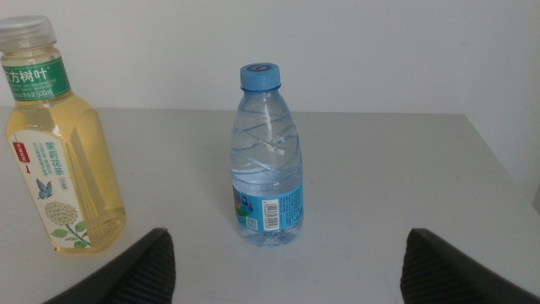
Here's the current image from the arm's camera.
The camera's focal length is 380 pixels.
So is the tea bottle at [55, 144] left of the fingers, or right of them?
Left
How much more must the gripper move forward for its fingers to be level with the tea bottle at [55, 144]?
17.9 cm
